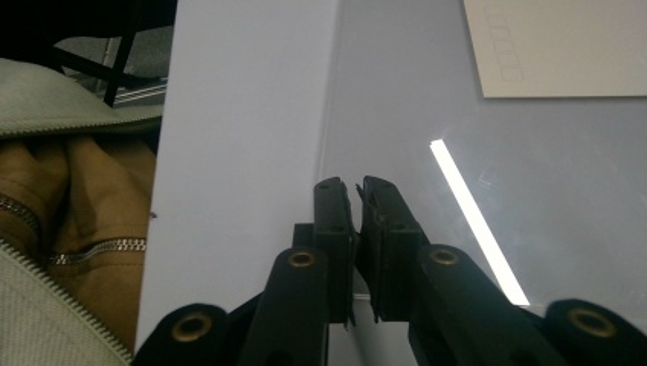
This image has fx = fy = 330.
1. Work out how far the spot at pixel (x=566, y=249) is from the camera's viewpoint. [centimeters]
Roughly 11.1 centimeters from the viewpoint.
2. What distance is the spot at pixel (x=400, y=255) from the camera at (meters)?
The camera is 0.075 meters from the spot at pixel (x=400, y=255).
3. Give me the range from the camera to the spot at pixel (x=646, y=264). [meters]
0.106 meters or so.
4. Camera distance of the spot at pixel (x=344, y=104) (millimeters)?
157 millimeters from the camera.
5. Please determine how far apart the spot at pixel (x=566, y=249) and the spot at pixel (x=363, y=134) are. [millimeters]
Somewhere around 85 millimeters.
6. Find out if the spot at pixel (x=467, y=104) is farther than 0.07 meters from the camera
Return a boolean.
True
